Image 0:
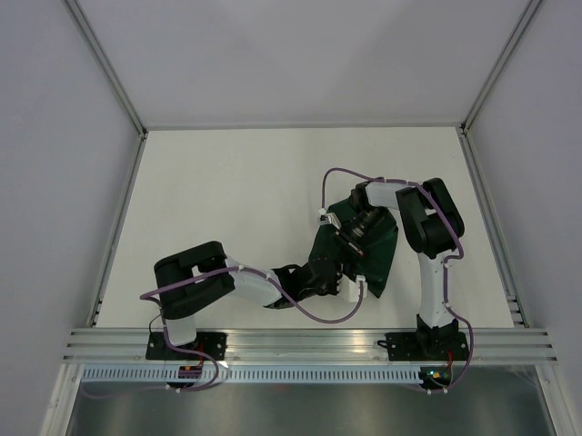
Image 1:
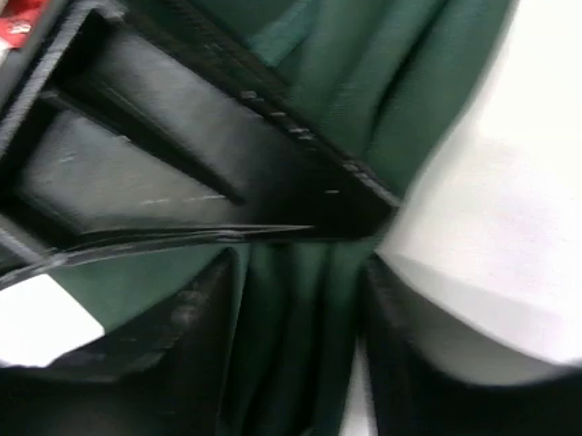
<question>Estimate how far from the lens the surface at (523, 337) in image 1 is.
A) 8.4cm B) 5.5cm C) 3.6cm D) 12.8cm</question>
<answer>D</answer>
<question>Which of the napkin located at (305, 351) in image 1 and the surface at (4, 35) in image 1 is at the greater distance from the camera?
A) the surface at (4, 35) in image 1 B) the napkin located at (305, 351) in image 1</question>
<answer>B</answer>
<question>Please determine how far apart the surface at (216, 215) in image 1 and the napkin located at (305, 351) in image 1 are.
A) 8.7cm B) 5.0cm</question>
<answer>B</answer>
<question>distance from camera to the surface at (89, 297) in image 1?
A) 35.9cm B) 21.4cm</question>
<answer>B</answer>
